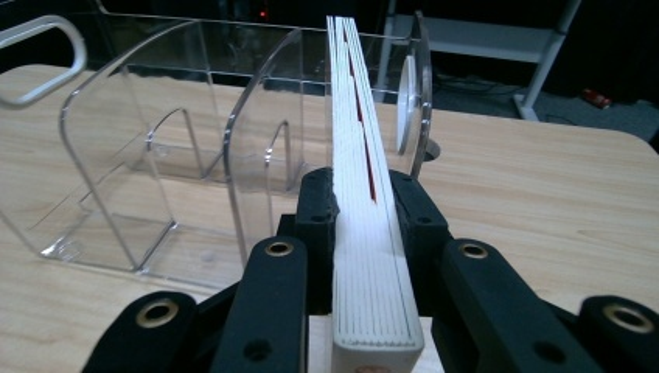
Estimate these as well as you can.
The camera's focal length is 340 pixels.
From the viewpoint of this photo, the white book at (366, 233) is 85 millimetres away.
The z-distance from the camera to the surface at (484, 78) is 1844 millimetres.
Checking the surface at (481, 111) against the surface at (146, 118), the farther from the camera turns out to be the surface at (481, 111).
The distance between the lens and the surface at (182, 56) is 236 millimetres.
